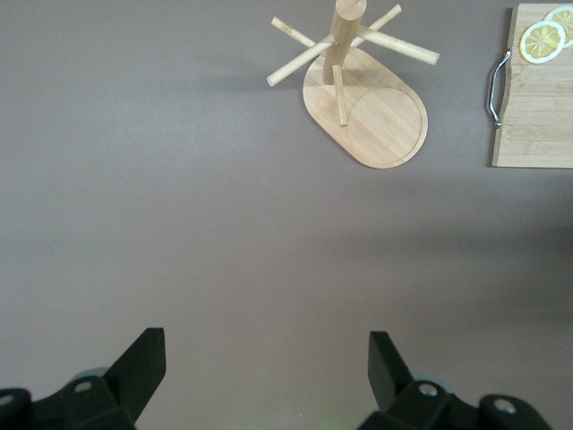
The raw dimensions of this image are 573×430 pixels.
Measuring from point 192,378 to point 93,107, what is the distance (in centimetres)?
52.5

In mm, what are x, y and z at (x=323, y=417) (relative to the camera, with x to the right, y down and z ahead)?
(68, 391, 677)

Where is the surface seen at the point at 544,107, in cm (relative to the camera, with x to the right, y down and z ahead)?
(39.8, -17.4, 53.6)

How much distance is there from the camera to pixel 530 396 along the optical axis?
64.9 centimetres

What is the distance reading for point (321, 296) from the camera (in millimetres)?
628

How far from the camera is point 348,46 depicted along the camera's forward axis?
352 millimetres

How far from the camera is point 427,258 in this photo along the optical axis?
60.6cm

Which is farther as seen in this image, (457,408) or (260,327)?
(260,327)

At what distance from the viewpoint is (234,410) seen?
0.682m

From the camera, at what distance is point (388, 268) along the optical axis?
0.613 m

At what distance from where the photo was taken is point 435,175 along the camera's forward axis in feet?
1.897

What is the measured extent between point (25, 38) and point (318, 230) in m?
0.574

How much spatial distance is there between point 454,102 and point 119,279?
657mm

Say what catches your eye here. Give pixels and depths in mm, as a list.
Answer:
- rack [363, 98]: 552 mm

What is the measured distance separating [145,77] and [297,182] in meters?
0.304

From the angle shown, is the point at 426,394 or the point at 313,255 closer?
the point at 426,394

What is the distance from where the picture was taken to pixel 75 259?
0.633m

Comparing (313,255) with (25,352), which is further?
(25,352)
